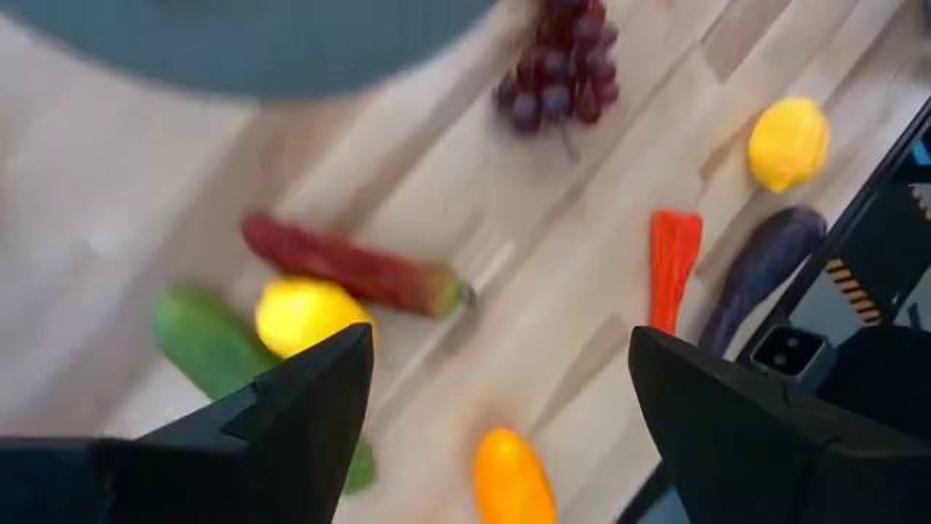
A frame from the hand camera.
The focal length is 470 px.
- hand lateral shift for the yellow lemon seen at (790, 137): Right by 23.4 cm.
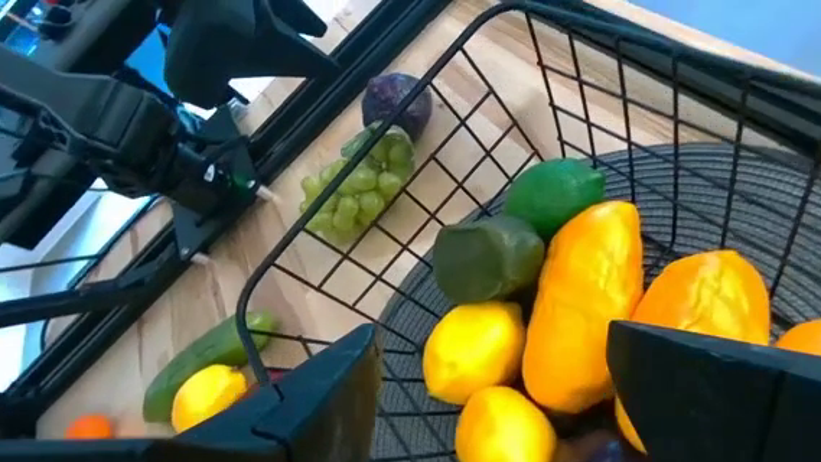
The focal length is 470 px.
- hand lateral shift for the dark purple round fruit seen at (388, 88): Left by 6.6 cm.
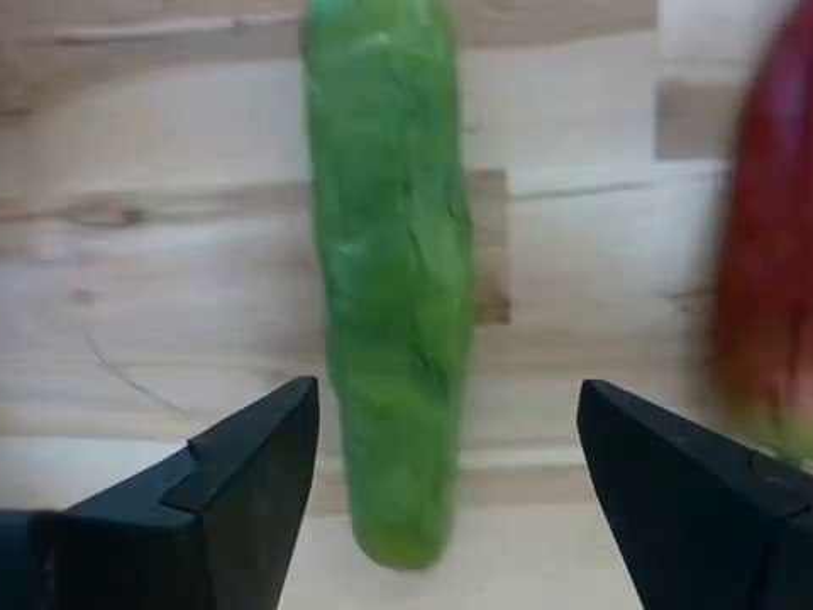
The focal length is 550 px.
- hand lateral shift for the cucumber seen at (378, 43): Left by 1.7 cm.
